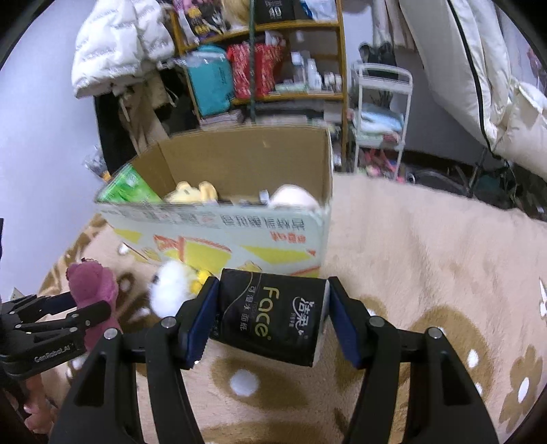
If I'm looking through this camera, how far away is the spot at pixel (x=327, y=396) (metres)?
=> 0.134m.
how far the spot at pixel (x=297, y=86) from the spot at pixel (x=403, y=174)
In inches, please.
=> 28.2in.
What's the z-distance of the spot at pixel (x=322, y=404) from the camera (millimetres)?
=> 129mm.
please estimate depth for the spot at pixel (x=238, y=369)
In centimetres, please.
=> 16.1cm.
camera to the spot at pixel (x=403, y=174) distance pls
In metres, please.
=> 0.967m.
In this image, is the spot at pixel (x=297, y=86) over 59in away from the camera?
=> No.
